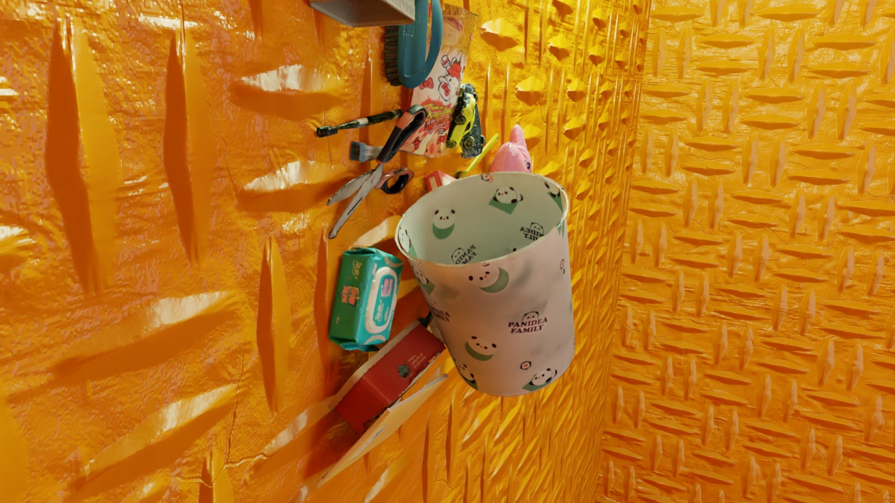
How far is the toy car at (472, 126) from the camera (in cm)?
104.7
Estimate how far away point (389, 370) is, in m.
0.818
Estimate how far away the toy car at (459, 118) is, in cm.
97.8
